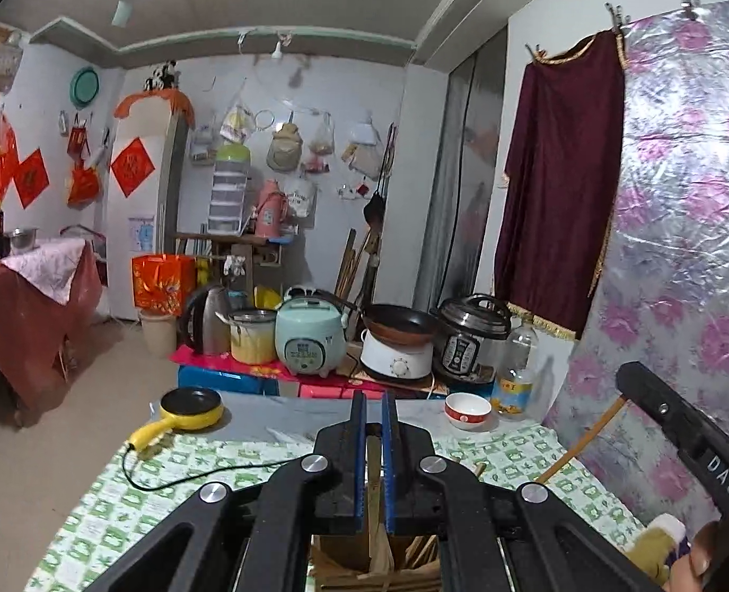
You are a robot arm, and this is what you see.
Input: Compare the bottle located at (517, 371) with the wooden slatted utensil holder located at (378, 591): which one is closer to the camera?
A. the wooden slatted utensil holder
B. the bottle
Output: A
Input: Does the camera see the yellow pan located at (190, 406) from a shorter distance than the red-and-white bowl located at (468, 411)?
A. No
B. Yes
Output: B
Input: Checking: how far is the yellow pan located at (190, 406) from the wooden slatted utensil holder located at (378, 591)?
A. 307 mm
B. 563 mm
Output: B
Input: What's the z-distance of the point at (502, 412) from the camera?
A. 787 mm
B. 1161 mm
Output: A
